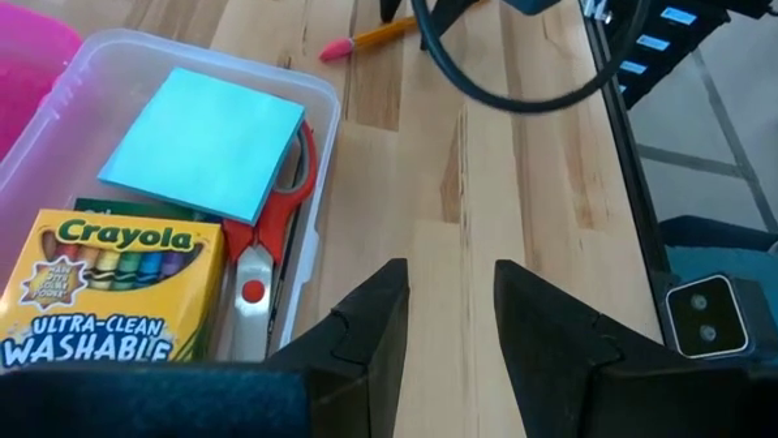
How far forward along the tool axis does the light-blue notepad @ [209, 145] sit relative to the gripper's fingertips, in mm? 112 millimetres
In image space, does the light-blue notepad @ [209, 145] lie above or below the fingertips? above
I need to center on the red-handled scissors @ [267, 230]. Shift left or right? left
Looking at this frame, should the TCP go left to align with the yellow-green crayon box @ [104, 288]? yes
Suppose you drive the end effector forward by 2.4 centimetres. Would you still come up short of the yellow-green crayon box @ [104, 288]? yes
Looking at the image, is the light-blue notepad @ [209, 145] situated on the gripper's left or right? left
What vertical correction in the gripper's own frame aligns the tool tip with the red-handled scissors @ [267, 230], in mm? 26 millimetres down
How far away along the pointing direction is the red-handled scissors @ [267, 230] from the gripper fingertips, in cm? 9 centimetres
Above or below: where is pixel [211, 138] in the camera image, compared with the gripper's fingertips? above
